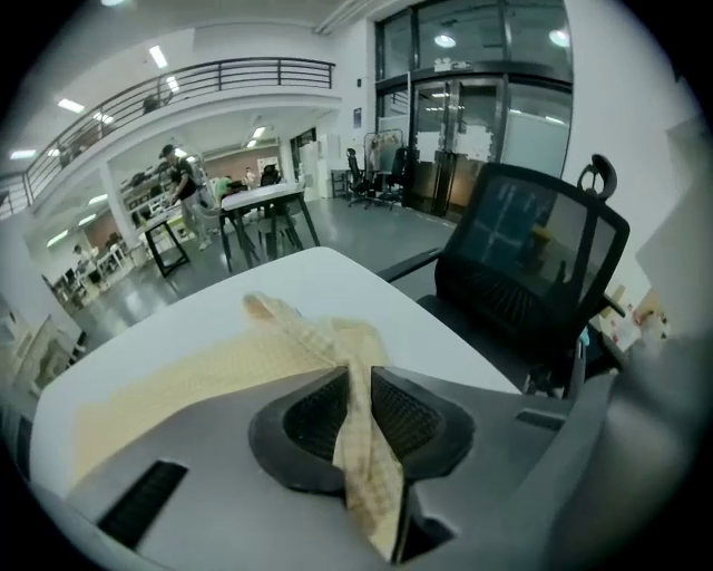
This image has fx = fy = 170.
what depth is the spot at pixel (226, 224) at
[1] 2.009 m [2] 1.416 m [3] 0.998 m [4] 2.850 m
[2]
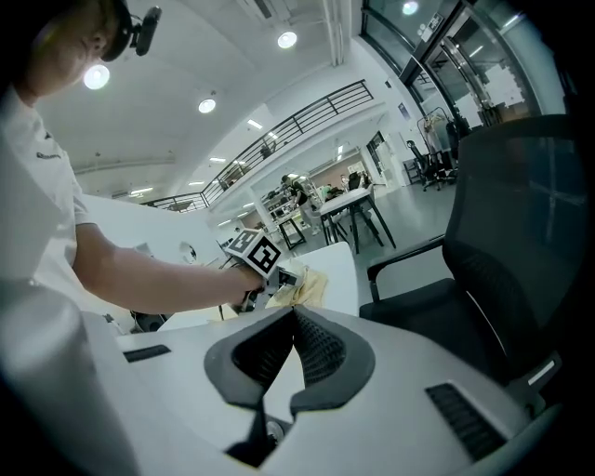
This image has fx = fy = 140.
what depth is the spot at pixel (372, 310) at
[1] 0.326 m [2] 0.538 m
[2]
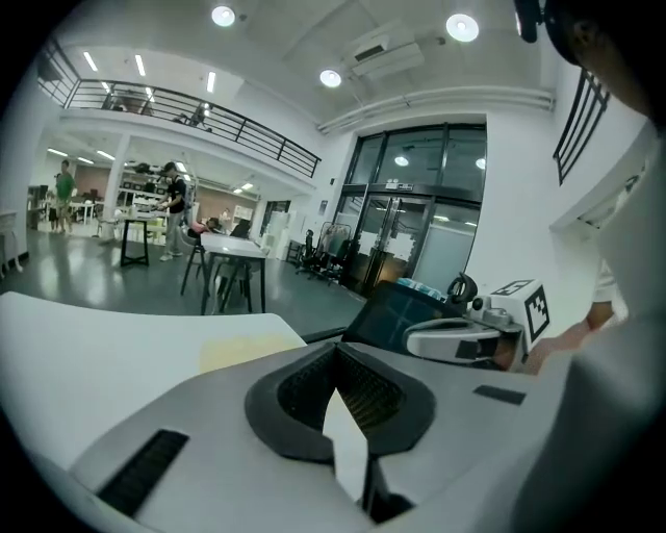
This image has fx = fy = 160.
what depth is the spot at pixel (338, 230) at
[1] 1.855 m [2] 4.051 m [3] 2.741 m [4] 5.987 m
[2]
